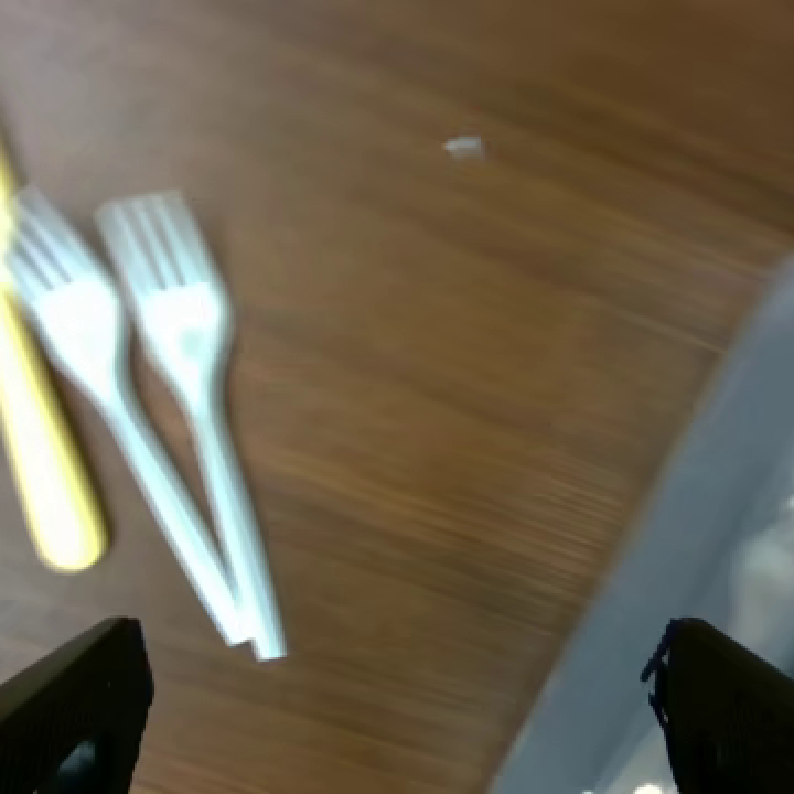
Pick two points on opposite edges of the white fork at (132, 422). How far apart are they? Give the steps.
Physical size ≈ 17.1 cm
Opposite edges: (20, 198), (241, 639)
Size in pixels = √((241 - 20)² + (639 - 198)²) = 493 px
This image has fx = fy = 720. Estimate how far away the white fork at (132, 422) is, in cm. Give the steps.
Depth = focal length · physical size / size in pixels = 720 · 17.1 / 493 = 25.0 cm
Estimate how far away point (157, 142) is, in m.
0.233
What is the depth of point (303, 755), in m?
0.277
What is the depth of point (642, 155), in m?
0.243
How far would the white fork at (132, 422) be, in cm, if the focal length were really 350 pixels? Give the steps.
Depth = focal length · physical size / size in pixels = 350 · 17.1 / 493 = 12.1 cm
